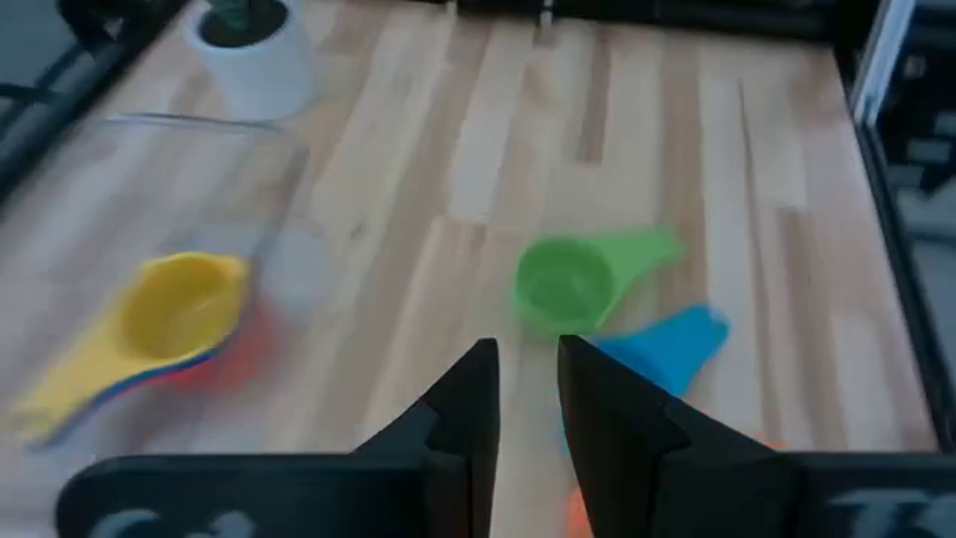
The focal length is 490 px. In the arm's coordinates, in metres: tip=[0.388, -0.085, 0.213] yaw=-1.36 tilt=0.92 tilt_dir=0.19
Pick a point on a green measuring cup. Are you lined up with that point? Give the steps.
Green measuring cup: pixel (578, 271)
Spot straight below the gripper: (492, 500)
Error right in the picture ≈ 0.067 m
Error up in the picture ≈ 0.156 m
Picture right, in the arm's axes = (cos(yaw), sin(yaw)) = (cos(-1.36), sin(-1.36)) = (0.209, -0.978)
Picture up, in the arm's axes = (-sin(yaw), cos(yaw)) = (0.978, 0.209)
Move = error right × picture right + error up × picture up = 0.067 × (0.209, -0.978) + 0.156 × (0.978, 0.209) = (0.167, -0.033) m
Target = tip + move = (0.388, -0.085) + (0.167, -0.033) = (0.555, -0.118) m
Length of the move = √(0.167² + (-0.033)²) = 0.170 m
Lined up (within 0.02 m)? 0.170 ≥ 0.02, so no
